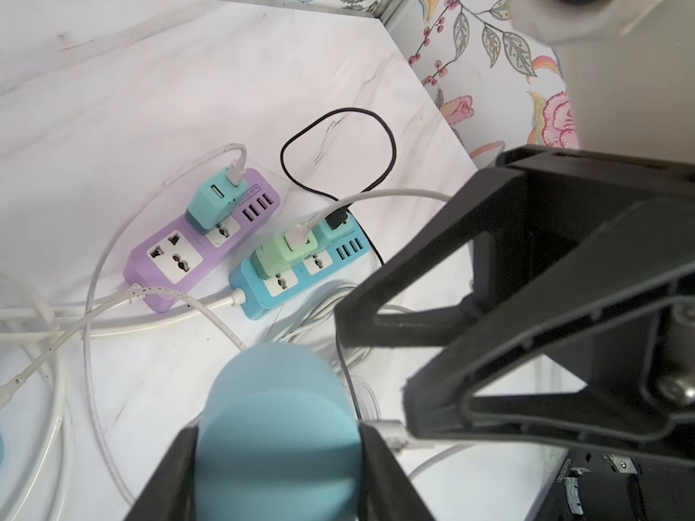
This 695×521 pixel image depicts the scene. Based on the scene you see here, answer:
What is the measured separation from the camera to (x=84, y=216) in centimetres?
27.0

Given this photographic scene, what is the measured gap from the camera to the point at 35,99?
0.28 m

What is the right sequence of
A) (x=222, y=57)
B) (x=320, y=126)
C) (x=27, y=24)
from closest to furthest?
(x=27, y=24)
(x=222, y=57)
(x=320, y=126)

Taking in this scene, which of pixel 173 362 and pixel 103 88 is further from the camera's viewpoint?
pixel 103 88

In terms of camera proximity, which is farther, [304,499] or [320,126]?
[320,126]

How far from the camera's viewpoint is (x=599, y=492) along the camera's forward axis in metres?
0.45

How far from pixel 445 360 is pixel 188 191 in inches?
12.36

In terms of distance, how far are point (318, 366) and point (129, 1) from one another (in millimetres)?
499

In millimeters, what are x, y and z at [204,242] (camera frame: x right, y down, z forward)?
(-123, -15, 296)

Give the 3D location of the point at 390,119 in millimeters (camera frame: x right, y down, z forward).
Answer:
(65, -216, 610)

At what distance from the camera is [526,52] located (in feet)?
2.21

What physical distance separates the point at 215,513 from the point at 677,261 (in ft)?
0.34

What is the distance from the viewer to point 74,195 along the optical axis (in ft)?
0.89

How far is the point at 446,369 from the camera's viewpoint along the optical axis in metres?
0.09

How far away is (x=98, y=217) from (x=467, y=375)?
12.06 inches

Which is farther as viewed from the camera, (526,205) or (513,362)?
(526,205)

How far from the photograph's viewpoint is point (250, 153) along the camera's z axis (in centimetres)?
40.5

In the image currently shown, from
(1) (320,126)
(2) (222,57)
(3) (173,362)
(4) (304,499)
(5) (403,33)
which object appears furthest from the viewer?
(5) (403,33)

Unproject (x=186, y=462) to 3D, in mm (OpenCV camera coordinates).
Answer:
(-36, 41, 77)

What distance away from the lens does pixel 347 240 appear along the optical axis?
1.303 ft

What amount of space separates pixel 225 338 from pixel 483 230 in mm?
241

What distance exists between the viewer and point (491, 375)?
94 mm

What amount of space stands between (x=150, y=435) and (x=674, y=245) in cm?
28.6
